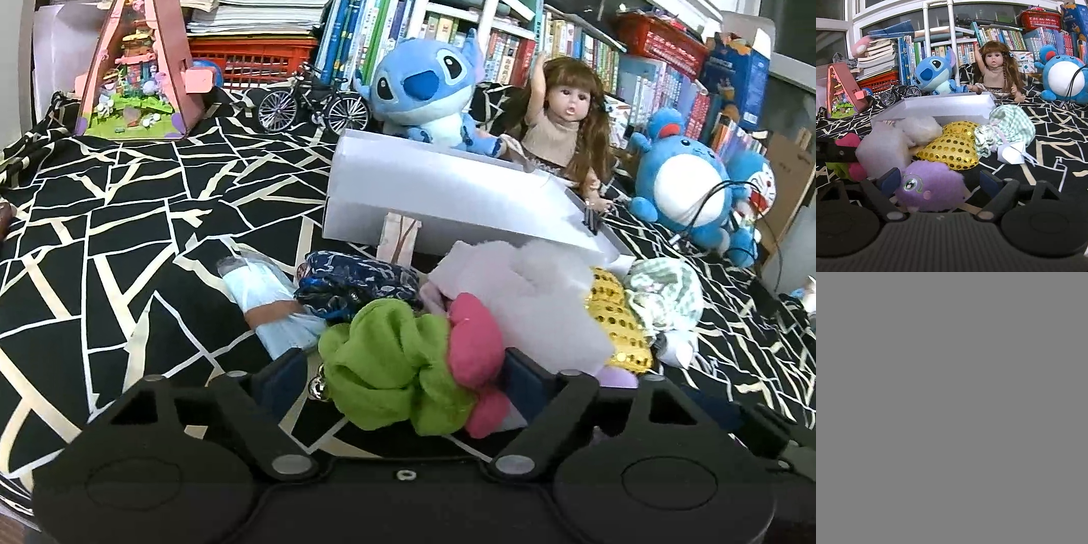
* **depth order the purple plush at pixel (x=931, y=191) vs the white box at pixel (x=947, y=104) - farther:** The white box.
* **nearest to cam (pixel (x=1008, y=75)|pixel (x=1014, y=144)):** Pixel (x=1014, y=144).
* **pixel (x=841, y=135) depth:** 35.6 cm.
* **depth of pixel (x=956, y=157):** 19.0 cm.
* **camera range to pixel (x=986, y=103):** 46.8 cm.
